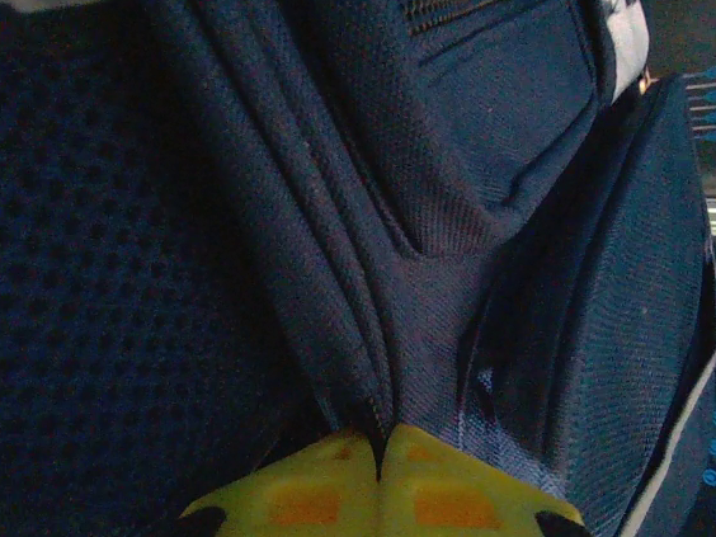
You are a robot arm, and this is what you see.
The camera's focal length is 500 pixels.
**Question:** Work out how far the spot at (221, 202) is from the camera's viewpoint. Use centimeters. No need to be exact.
**Answer:** 8

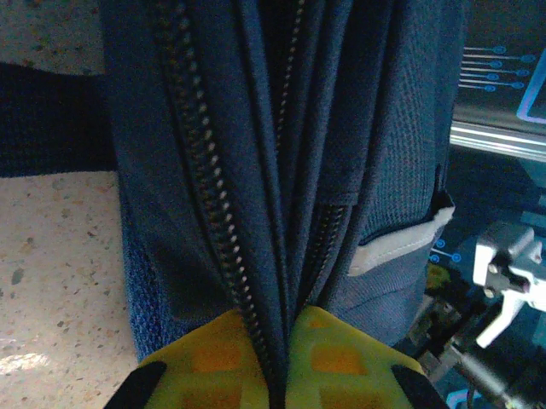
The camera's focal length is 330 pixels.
**Question:** Work out how far the spot at (119, 228) is from the camera's viewpoint. Use centimeters. No need to be exact.
**Answer:** 14

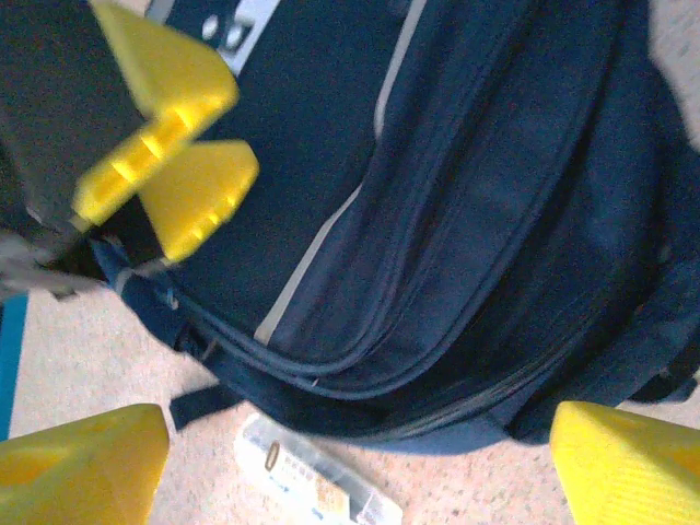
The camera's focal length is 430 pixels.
**Question:** Work out how far the spot at (362, 306) is from the camera's viewpoint. Use centimeters. No need to be exact.
**Answer:** 20

